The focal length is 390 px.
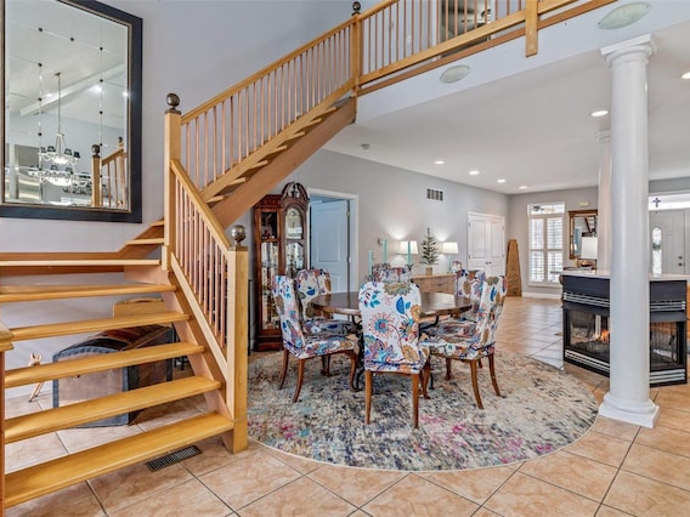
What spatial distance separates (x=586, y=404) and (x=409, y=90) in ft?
11.1

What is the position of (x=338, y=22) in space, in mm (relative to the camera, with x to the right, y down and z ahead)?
(-91, -3553, 5907)

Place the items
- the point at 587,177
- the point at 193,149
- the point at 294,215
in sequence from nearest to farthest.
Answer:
1. the point at 193,149
2. the point at 294,215
3. the point at 587,177

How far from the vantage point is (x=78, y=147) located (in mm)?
3661

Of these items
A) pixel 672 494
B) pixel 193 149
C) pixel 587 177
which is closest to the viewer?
pixel 672 494

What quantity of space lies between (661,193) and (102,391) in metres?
10.0

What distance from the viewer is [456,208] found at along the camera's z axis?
8414mm

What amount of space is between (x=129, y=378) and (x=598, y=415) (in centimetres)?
340

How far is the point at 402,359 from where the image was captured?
8.86 ft

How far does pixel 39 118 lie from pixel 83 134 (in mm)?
318

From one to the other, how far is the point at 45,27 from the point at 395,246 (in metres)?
5.19

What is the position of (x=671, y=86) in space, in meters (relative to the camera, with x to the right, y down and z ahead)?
(3.02, -1.59, 3.50)

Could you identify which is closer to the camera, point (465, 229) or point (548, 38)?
point (548, 38)

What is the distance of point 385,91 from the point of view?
14.5ft

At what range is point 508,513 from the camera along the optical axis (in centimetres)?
178

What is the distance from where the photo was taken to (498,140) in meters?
5.26

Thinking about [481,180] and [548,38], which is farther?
[481,180]

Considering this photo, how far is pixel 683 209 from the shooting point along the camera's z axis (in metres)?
7.65

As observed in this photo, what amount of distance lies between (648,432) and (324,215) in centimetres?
518

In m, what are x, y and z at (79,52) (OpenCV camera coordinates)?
(-2.41, -1.87, 3.67)

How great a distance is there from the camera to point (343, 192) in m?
6.14

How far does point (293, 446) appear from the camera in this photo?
8.07 ft

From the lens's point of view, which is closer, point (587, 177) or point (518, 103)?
point (518, 103)
